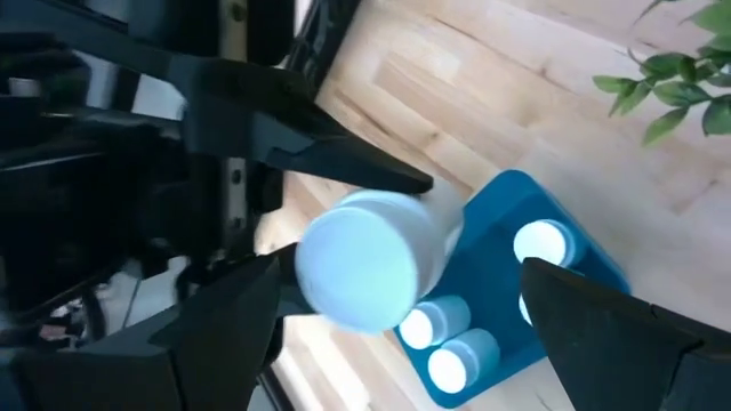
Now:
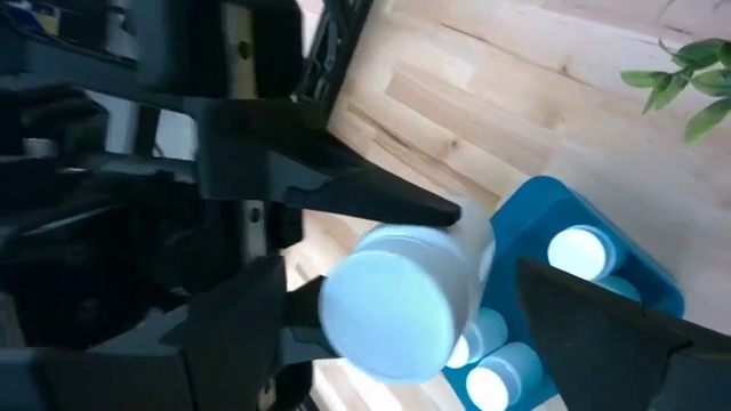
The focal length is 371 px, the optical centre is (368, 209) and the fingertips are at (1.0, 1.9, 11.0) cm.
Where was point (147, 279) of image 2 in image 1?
[129, 228]
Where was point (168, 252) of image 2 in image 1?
[151, 203]
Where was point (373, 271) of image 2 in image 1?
[349, 227]
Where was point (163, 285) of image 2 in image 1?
[144, 236]
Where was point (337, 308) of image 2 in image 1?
[311, 261]
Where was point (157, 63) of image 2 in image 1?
[151, 15]
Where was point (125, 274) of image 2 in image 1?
[108, 224]
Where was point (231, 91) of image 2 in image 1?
[222, 52]
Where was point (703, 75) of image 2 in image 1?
[664, 85]
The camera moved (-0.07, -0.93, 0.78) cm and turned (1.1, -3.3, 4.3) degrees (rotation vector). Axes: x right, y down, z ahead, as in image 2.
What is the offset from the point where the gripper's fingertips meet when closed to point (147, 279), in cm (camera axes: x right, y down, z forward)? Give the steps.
In image 1: (129, 228)
Lens distortion: small
Corrected for the turn = (129, 228) rotated by (-1.1, 3.3, -4.3) degrees = (160, 251)
Disparity in y = 251 - 279 = -28 px
Pixels from centre = 251 - 209 = 42 px
Depth = (focal length * move down - pixels from centre * move ahead) / disparity = (371 * (-0.93) - 42 * 0.78) / (-28) = (-345.03 - 32.76) / (-28) = -377.79 / (-28) = 13.5 cm
Right of the camera = (x - centre x) * depth / focal length = (147 - 368) * 13.5 / 371 = -8.0 cm
Down from the camera = (y - centre y) * depth / focal length = (279 - 209) * 13.5 / 371 = 2.5 cm
Offset = (right, down, depth) - fingertips = (-8.0, 2.5, 13.5) - (1.0, 1.9, 11.0) = (-9.0, 0.6, 2.5) cm
Between the fingers? no
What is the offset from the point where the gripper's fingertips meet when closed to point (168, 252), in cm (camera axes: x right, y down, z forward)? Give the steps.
In image 1: (151, 203)
Lens distortion: small
Corrected for the turn = (151, 203) rotated by (-1.1, 3.3, -4.3) degrees = (179, 225)
Disparity in y = 225 - 252 = -27 px
Pixels from centre = 225 - 209 = 16 px
Depth = (focal length * move down - pixels from centre * move ahead) / disparity = (371 * (-0.93) - 16 * 0.78) / (-27) = (-345.03 - 12.48) / (-27) = -357.51 / (-27) = 13.2 cm
Right of the camera = (x - centre x) * depth / focal length = (168 - 368) * 13.2 / 371 = -7.1 cm
Down from the camera = (y - centre y) * depth / focal length = (252 - 209) * 13.2 / 371 = 1.5 cm
Offset = (right, down, depth) - fingertips = (-7.1, 1.5, 13.2) - (1.0, 1.9, 11.0) = (-8.1, -0.4, 2.2) cm
Between the fingers? no
